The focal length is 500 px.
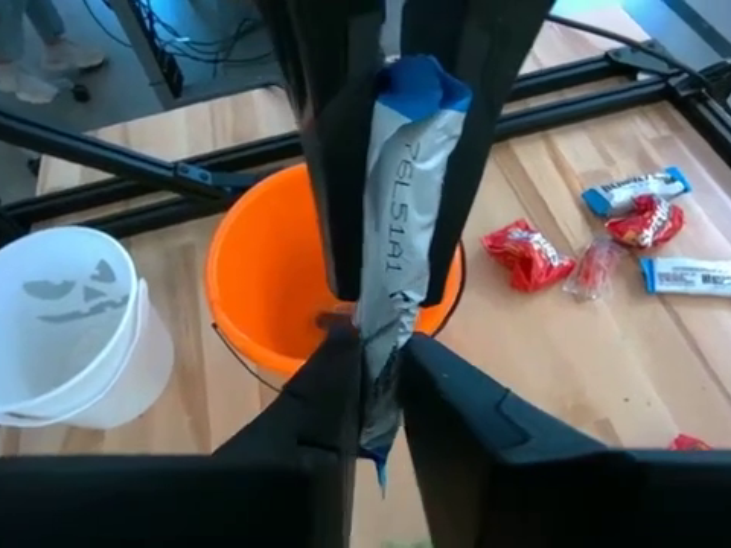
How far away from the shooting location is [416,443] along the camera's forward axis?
3.70 inches

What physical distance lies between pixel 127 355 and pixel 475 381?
1.054 ft

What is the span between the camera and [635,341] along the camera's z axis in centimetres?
41.7

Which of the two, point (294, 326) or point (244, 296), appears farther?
point (294, 326)

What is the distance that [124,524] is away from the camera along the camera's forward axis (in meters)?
0.034

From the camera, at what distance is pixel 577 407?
0.393 metres

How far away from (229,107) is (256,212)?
0.319m

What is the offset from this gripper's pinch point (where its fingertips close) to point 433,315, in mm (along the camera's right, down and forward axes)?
(34, 6, 184)

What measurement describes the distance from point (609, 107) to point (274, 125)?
377 millimetres

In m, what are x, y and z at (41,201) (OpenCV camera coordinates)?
(-0.355, -0.079, 0.525)

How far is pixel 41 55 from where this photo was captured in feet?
5.893

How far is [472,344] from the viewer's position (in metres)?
0.426

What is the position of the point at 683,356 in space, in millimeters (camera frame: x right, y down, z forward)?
(253, 66, 407)

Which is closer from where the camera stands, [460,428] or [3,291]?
[460,428]

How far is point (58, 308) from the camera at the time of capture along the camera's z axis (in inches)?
16.91

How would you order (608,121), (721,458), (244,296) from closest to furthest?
(721,458) < (244,296) < (608,121)

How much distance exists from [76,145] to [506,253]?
15.27 inches

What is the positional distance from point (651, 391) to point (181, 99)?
1566 millimetres

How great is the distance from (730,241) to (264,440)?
20.71 inches

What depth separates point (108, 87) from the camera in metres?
1.831

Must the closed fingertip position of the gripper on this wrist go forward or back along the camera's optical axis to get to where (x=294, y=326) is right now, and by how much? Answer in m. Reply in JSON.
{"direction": "forward", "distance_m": 0.319}

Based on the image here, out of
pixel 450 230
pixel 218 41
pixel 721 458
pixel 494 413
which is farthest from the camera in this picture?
pixel 218 41

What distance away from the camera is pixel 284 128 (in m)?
0.587

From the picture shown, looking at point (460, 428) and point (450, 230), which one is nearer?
point (460, 428)

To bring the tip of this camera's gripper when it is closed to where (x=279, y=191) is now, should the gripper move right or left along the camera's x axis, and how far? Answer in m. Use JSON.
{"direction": "left", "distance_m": 0.070}

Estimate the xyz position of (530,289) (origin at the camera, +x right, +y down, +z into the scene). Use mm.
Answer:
(143, 14, 441)

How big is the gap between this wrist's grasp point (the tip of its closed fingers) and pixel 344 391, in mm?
36
